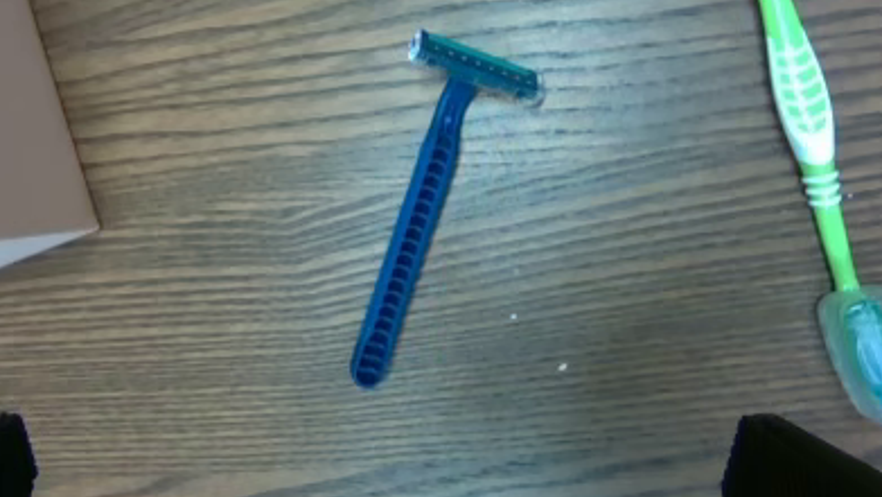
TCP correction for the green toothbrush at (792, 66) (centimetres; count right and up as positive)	[11.8, 1.8]
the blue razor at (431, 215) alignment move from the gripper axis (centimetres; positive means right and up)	[2.0, -3.7]
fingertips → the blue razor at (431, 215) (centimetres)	15.0
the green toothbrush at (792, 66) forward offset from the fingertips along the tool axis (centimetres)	12.8
